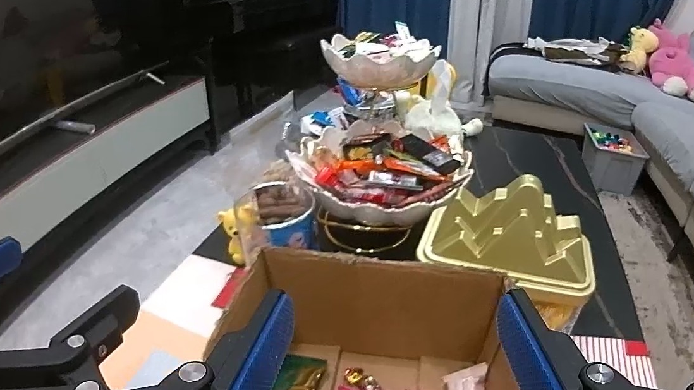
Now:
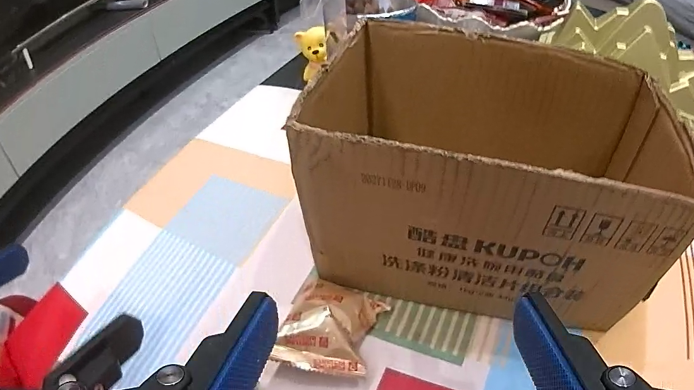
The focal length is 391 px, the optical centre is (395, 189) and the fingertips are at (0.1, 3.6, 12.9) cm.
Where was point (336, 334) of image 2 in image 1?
out of view
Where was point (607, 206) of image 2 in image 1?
out of view
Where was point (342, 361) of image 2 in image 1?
out of view
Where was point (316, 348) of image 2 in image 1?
out of view
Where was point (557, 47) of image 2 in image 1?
[422, 264]
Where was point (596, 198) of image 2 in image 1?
out of view
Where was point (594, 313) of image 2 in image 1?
out of view
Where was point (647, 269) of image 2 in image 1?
out of view
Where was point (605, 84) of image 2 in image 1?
[467, 289]
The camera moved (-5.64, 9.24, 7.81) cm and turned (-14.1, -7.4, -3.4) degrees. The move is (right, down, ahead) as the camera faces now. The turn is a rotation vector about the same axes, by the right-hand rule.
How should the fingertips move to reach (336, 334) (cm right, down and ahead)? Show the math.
Match in image 1: out of view, so can't triangulate
Estimated depth ≈ 23.0 cm
Right of the camera ≈ -3.7 cm
Down from the camera ≈ 9.0 cm
From the fingertips = (right, down, depth) - fingertips = (-3.7, 9.0, 23.0) - (0.1, 3.6, 12.9) = (-3.8, 5.4, 10.1) cm
Between the fingers? no
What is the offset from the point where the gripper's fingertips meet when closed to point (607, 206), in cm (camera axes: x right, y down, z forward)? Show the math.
Match in image 1: out of view, so can't triangulate
Estimated depth ≈ 16.8 cm
Right of the camera ≈ 10.2 cm
Down from the camera ≈ 0.8 cm
From the fingertips = (right, down, depth) - fingertips = (10.2, 0.8, 16.8) - (0.1, 3.6, 12.9) = (10.1, -2.8, 3.9) cm
Between the fingers? no
